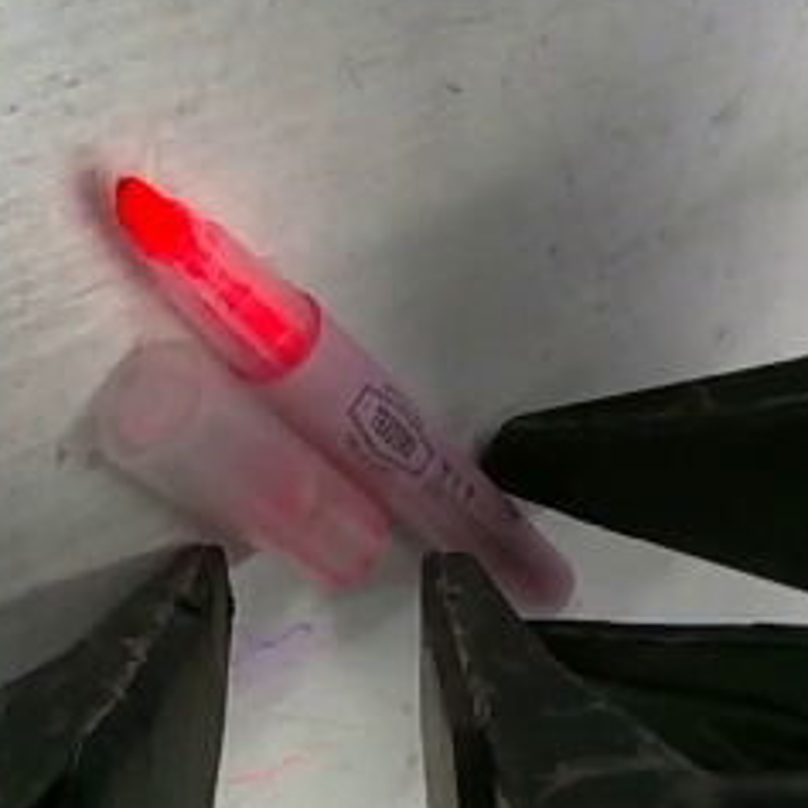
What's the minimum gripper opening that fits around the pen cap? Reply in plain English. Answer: A grasp on the pen cap requires a jaw opening of about 0.5 in.
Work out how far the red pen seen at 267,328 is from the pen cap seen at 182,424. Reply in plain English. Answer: The segment joining the red pen seen at 267,328 and the pen cap seen at 182,424 has a length of 0.5 in.
